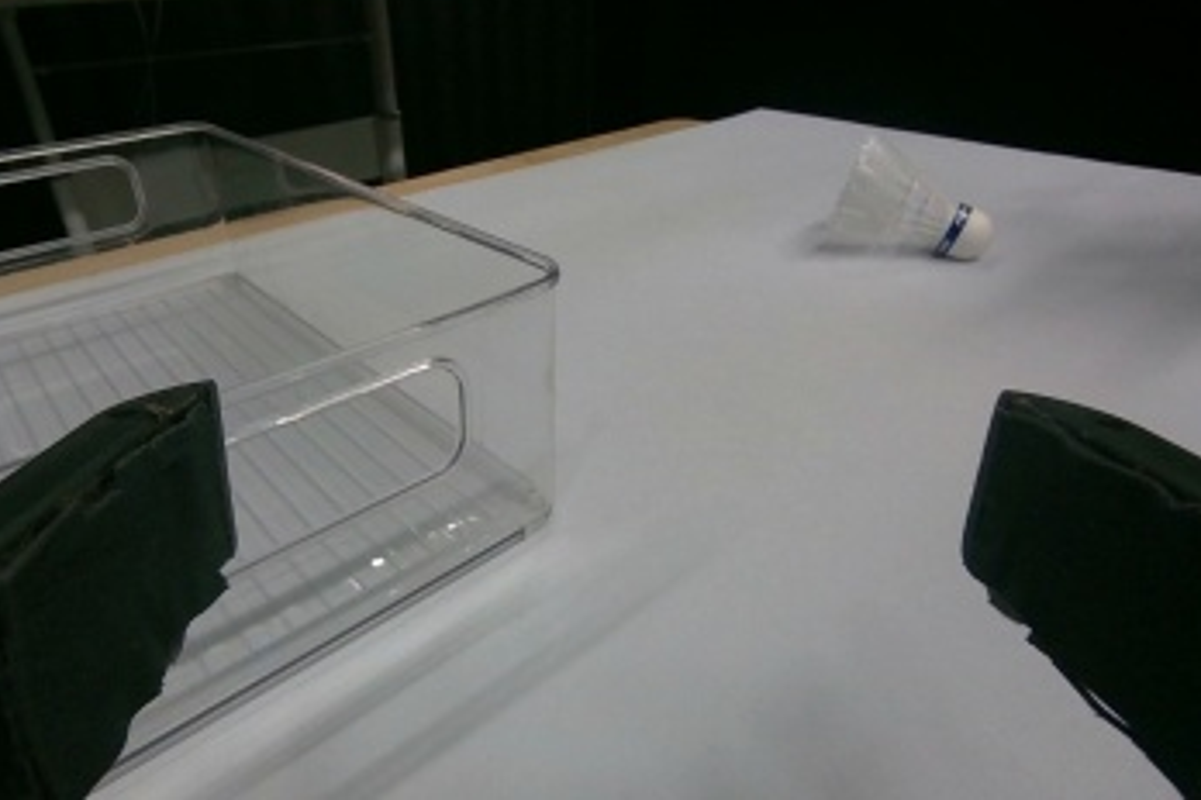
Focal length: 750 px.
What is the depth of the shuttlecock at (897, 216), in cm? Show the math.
Real span ≈ 7.8 cm
Edge pixels: (843, 189), (979, 257)
Apparent span = √((979 − 843)² + (257 − 189)²) = 152 px
Depth = focal length × real span ÷ apparent span = 750 × 7.8 ÷ 152 = 38.5 cm
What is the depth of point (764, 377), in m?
0.289
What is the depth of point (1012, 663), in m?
0.176
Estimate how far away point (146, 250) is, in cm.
36.7
